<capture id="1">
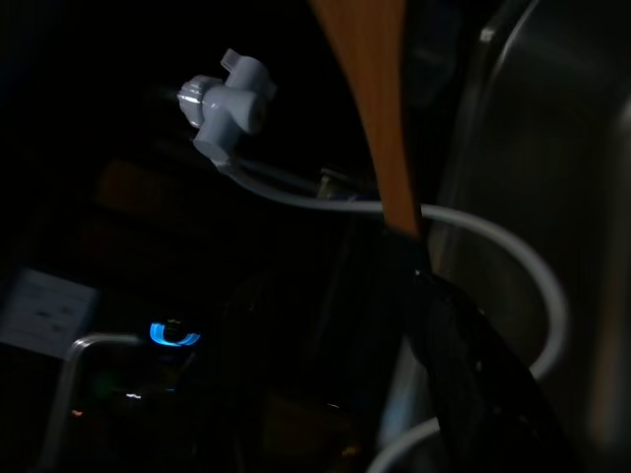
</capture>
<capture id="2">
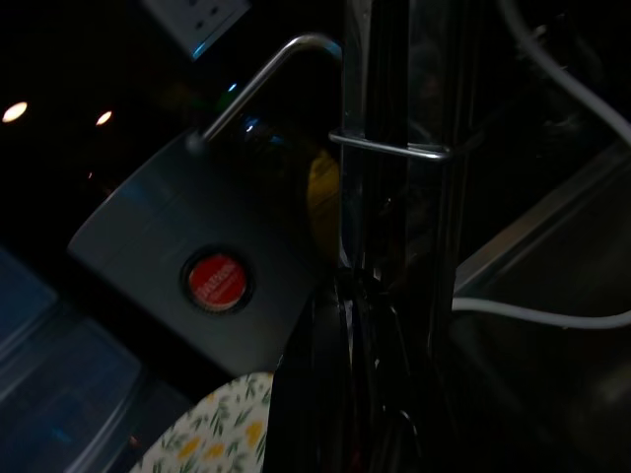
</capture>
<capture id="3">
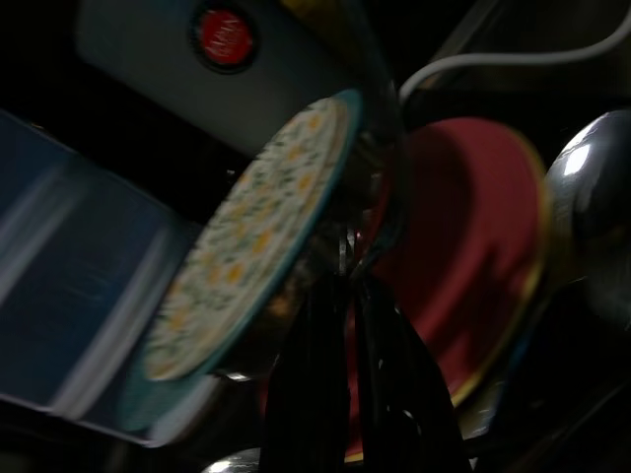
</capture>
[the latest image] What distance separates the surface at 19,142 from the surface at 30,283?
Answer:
0.130 metres
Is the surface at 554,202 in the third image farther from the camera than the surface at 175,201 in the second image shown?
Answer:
nope
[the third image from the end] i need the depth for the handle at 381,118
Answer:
0.103 metres
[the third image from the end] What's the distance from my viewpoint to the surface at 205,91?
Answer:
0.293 metres
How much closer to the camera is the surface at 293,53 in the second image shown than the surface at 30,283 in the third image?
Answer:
0.107 metres
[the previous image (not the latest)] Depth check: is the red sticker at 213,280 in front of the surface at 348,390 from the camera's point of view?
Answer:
nope
